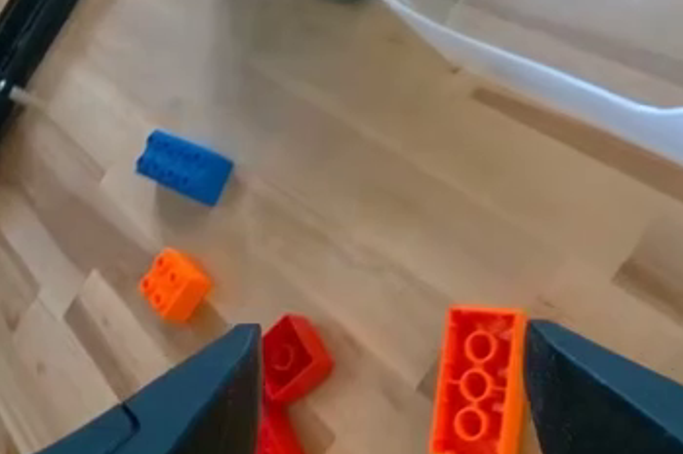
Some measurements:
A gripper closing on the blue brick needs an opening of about 3.2 cm.
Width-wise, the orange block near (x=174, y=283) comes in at 3.7 cm.
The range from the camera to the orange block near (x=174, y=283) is 37.7 cm.
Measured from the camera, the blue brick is 40.5 cm away.
